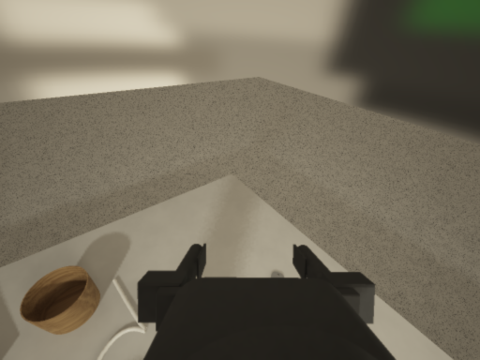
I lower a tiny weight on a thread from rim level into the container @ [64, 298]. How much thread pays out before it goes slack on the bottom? 56 millimetres.
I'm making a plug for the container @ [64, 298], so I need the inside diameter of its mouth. 74 millimetres.
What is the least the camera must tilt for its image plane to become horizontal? 52°.
